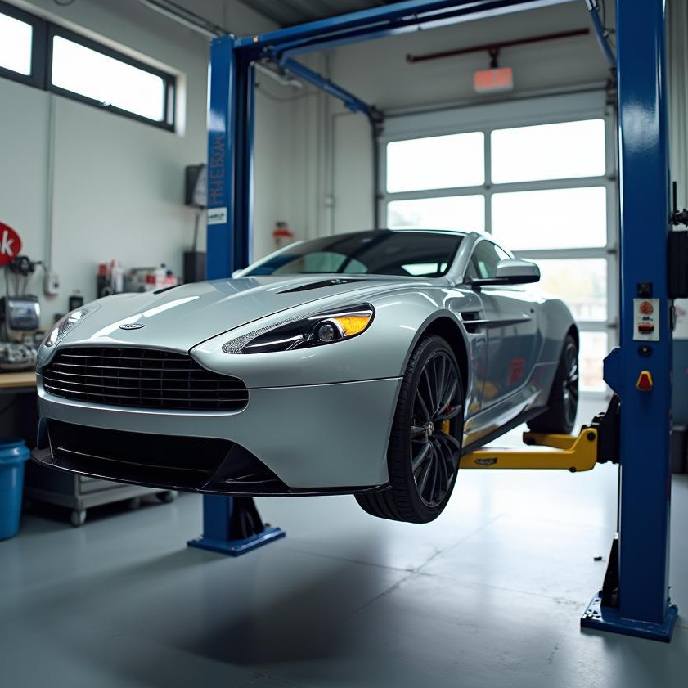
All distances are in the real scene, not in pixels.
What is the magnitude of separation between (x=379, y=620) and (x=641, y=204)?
6.27 feet

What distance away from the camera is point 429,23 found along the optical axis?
330cm

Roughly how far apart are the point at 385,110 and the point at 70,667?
23.1 ft

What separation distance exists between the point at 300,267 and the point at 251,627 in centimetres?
152

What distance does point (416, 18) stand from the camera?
3.28 meters

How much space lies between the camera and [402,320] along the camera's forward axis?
2.14 meters

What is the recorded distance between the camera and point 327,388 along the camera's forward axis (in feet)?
6.41

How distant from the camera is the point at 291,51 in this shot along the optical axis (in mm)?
3619

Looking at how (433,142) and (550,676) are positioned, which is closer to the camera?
(550,676)

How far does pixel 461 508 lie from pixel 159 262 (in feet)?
11.7

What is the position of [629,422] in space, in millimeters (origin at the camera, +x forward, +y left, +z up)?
(2865, -1116, -306)

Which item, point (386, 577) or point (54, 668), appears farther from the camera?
point (386, 577)

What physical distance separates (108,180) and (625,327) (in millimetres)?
4613

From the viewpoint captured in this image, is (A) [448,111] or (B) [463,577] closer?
(B) [463,577]

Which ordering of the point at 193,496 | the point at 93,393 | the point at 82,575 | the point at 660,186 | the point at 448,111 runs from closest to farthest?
the point at 93,393 → the point at 660,186 → the point at 82,575 → the point at 193,496 → the point at 448,111

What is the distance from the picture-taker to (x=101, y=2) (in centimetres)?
594

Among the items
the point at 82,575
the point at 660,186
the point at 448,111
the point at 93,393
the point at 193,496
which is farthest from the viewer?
the point at 448,111

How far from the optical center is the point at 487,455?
9.25ft

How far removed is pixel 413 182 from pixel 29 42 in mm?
4237

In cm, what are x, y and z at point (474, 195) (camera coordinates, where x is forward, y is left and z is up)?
(779, -141, 160)

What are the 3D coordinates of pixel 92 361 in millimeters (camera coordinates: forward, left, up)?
(2152, 757, -52)

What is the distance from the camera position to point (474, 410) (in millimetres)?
2867

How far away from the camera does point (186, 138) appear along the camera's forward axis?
696 centimetres
